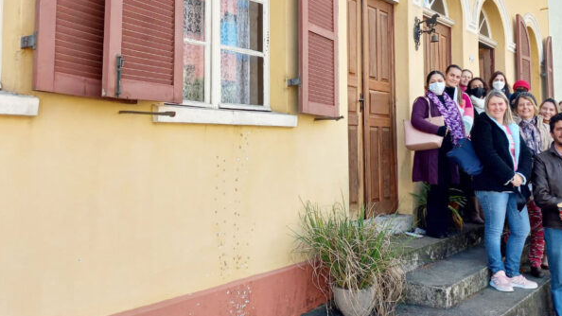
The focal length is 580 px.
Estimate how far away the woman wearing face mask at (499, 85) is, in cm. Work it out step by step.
Opposite edges: (497, 70), (508, 98)
Actual span ≈ 34.3 cm
Span in pixels = √((508 − 497)² + (98 − 70)²) = 30 px
Distance from the camera = focal length × actual span ÷ span in pixels = 580 × 34.3 ÷ 30 = 663.1 cm
